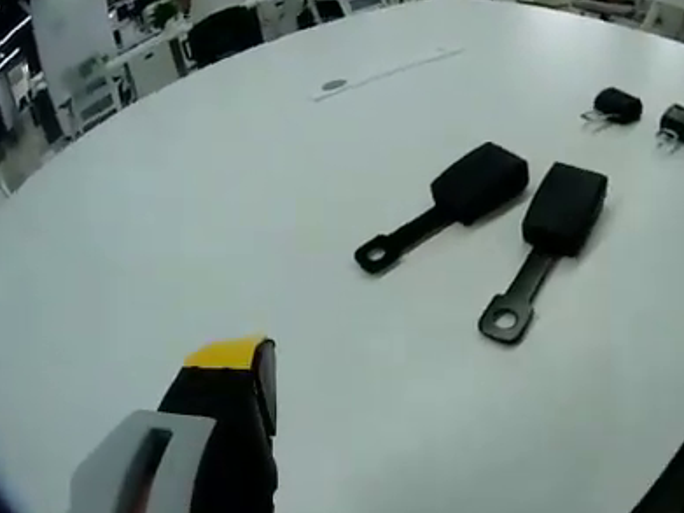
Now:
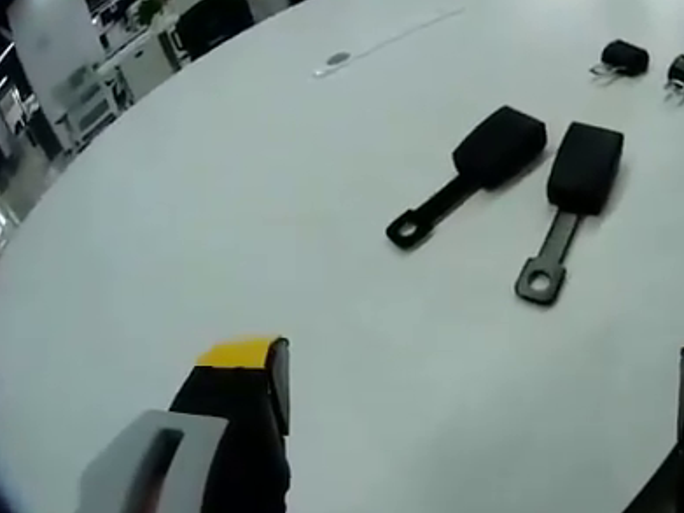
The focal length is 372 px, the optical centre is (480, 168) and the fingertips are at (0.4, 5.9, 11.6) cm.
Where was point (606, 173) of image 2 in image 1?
[587, 215]
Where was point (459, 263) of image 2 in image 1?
[425, 293]
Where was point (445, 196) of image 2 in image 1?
[418, 226]
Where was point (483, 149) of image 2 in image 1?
[462, 184]
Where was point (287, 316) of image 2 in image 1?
[265, 323]
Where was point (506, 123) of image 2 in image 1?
[488, 159]
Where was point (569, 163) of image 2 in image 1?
[547, 203]
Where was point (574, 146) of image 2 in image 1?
[554, 186]
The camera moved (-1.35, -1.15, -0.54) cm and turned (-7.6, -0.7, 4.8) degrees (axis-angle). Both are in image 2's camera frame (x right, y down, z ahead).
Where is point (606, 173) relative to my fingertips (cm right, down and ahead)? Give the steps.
In image 1: (587, 215)
Lens distortion: too large to triangulate
Depth by eye ≈ 26.9 cm
Right of the camera ≈ 9.5 cm
Down from the camera ≈ 0.4 cm
From the fingertips = (right, down, depth) - fingertips = (9.5, 0.4, 26.9) - (0.4, 5.9, 11.6) = (9.1, -5.5, 15.3) cm
If I closed now, would that point be between the fingertips? no
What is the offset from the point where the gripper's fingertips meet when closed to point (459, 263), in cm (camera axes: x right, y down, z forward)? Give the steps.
In image 1: (425, 293)
Lens distortion: too large to triangulate
Depth by eye ≈ 25.1 cm
Right of the camera = (x - centre x) × depth / focal length = (459 - 480) × 25.1 / 372 = -1.4 cm
Down from the camera = (y - centre y) × depth / focal length = (263 - 168) × 25.1 / 372 = 6.4 cm
From the fingertips = (right, down, depth) - fingertips = (-1.4, 6.4, 25.1) - (0.4, 5.9, 11.6) = (-1.8, 0.5, 13.5) cm
If I closed now, would that point be between the fingertips? no
